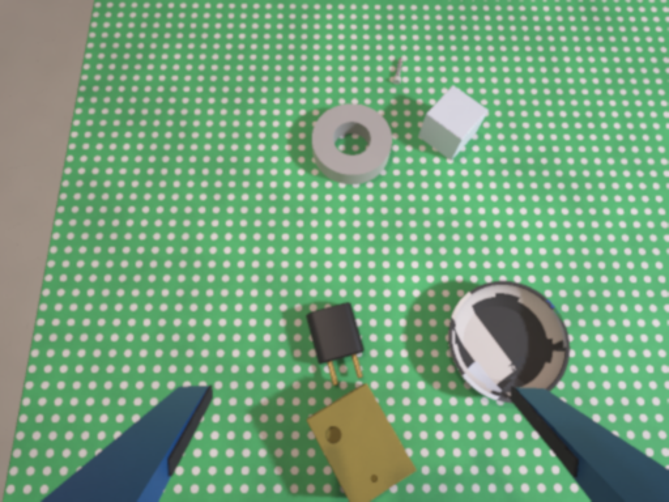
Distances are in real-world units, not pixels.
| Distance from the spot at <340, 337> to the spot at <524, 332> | 14.3 centimetres |
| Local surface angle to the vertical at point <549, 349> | 42° |
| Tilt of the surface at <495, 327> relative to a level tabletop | 0° |
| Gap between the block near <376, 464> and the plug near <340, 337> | 0.5 centimetres |
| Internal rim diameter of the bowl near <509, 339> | 8.2 centimetres |
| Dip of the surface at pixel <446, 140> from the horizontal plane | 90° |
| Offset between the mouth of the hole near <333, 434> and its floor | 0.6 centimetres |
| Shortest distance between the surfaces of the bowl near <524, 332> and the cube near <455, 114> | 11.5 centimetres |
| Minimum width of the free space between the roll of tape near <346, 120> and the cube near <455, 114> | 2.8 centimetres |
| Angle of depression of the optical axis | 73° |
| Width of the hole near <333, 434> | 1.1 centimetres |
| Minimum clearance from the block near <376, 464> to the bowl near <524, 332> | 6.2 centimetres |
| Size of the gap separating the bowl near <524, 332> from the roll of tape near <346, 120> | 12.4 centimetres |
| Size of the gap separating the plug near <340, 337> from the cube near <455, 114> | 15.7 centimetres |
